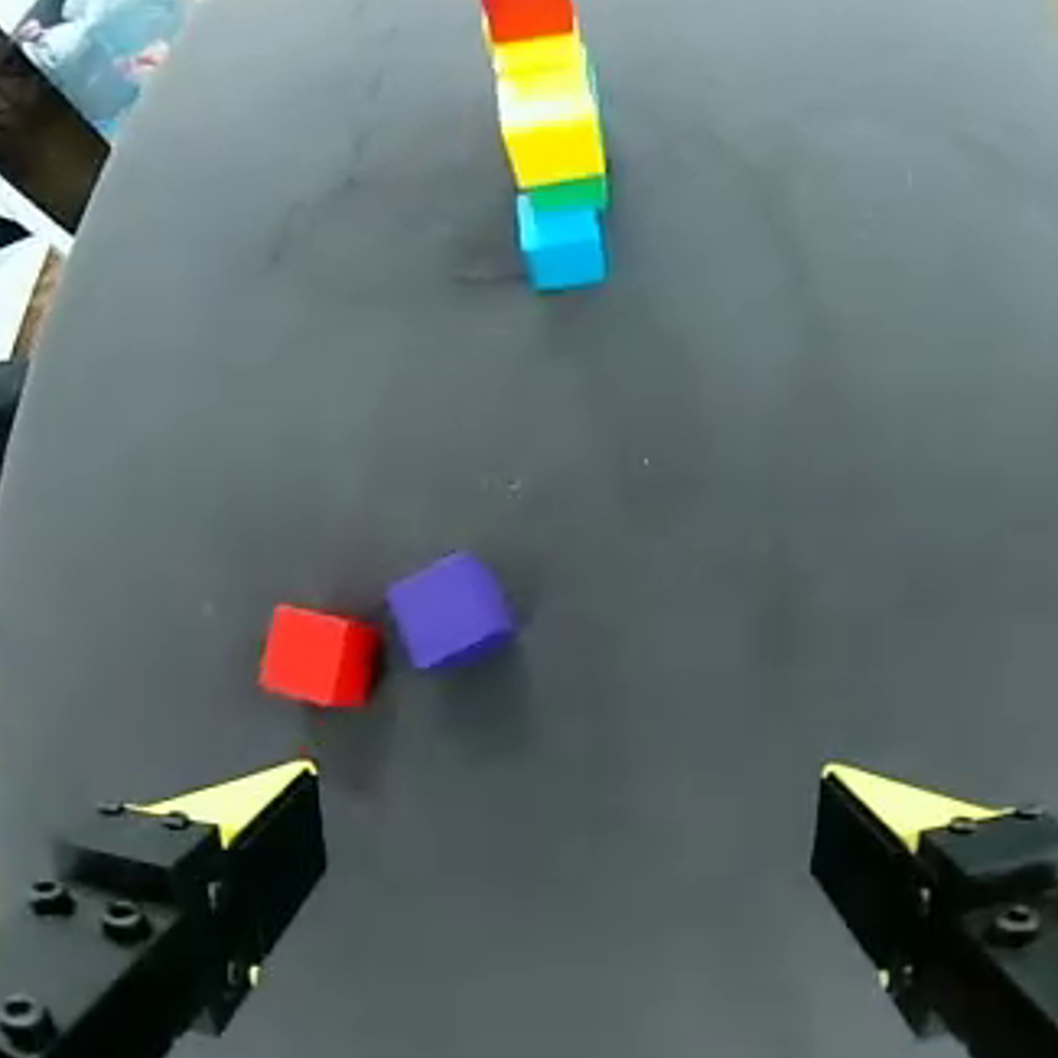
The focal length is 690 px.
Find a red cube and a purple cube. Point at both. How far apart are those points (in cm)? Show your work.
Red cube: at (320, 655), depth ~ 22.6 cm
Purple cube: at (450, 610), depth ~ 22.2 cm
Offset across the image ~ 5.1 cm
Depth offset = 22.6 - 22.2 = 0.4 cm
Distance = sqrt(offset across the image**2 + depth offset**2) = sqrt(5.1**2 + 0.4**2) = 5.1 cm
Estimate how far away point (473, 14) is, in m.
0.34
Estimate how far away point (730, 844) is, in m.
0.22
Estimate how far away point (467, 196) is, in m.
0.29
